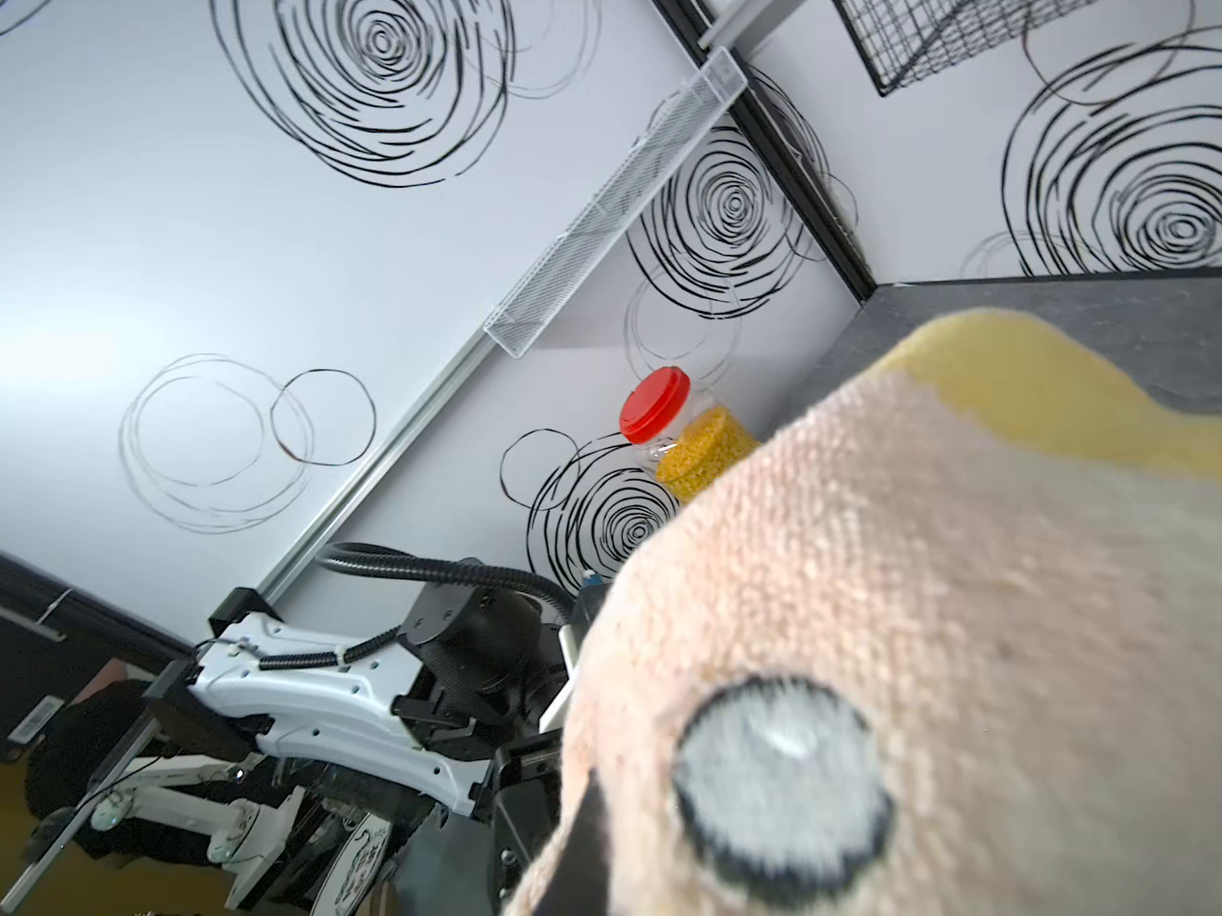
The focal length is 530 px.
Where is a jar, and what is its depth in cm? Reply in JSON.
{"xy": [687, 435], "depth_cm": 66.6}
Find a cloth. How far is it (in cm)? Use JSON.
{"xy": [984, 611], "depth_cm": 5.8}
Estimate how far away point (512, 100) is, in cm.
67.2
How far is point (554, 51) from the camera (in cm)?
67.7
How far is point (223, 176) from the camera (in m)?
0.588
